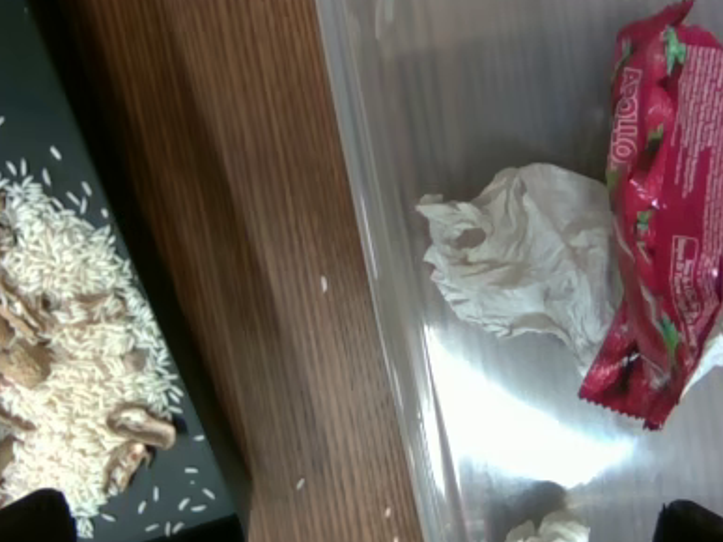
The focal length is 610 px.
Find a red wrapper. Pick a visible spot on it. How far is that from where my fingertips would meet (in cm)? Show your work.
Where the fingertips would meet: pixel (360, 524), depth ~ 9.5 cm
Red wrapper: pixel (694, 103), depth ~ 19.3 cm
Ahead = object depth - fingertip depth = 19.3 - 9.5 = 9.8 cm
Right of the fingertips ~ 10.6 cm
Down from the fingertips ~ -10.0 cm
Total distance = sqrt(ahead**2 + right**2 + down**2) = sqrt(9.8**2 + 10.6**2 + (-10.0)**2) = 17.6 cm
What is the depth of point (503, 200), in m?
0.21
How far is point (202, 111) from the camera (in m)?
0.24
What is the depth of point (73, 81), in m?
0.23
